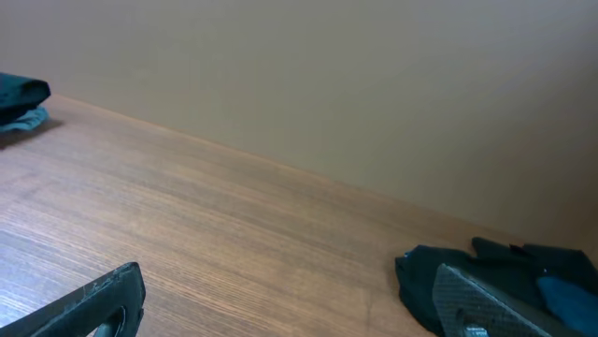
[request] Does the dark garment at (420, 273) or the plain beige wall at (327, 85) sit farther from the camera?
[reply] plain beige wall
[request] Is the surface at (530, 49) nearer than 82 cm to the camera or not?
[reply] Yes
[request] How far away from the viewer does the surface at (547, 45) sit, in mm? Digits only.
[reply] 470
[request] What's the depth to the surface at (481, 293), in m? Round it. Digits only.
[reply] 0.07
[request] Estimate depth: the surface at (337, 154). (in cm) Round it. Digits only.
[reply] 61
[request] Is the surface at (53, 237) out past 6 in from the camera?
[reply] Yes
